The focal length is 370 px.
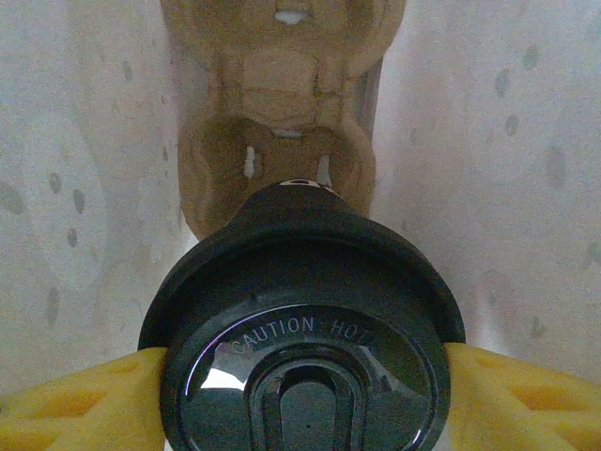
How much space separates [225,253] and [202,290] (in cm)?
1.0

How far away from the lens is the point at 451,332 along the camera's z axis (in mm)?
95

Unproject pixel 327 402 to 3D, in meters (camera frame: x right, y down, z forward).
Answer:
(0.005, 0.038, 0.079)

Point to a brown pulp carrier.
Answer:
(283, 94)

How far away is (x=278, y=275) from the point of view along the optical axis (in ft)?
0.255

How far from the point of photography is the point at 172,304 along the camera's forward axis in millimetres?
88

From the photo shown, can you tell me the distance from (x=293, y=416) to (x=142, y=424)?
0.031 metres

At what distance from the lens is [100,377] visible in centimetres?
7.5

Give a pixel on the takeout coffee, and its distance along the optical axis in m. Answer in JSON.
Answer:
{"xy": [300, 329], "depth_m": 0.075}

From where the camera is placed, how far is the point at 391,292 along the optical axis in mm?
81

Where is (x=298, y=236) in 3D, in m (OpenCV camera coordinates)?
(-0.001, 0.002, 0.085)

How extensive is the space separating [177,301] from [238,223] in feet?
0.079

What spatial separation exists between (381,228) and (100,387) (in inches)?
2.71

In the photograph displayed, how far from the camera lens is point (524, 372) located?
0.073 m

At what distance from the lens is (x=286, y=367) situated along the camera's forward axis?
2.99 inches

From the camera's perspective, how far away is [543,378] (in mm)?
72
